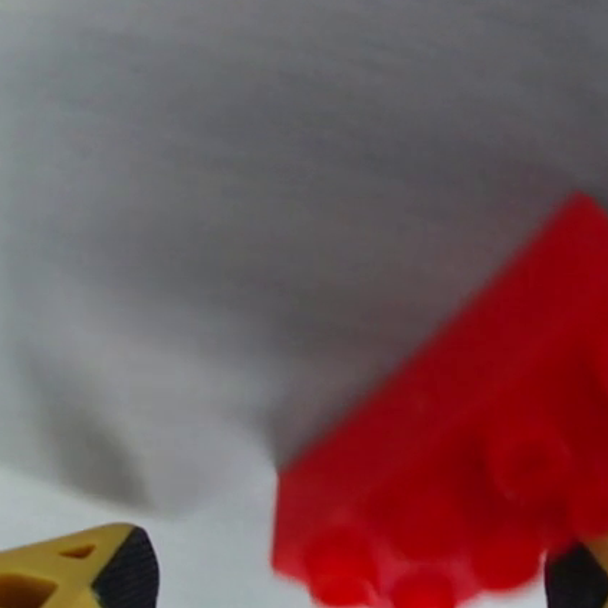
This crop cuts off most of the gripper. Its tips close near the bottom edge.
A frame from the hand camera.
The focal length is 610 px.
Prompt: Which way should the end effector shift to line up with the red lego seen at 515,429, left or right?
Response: right

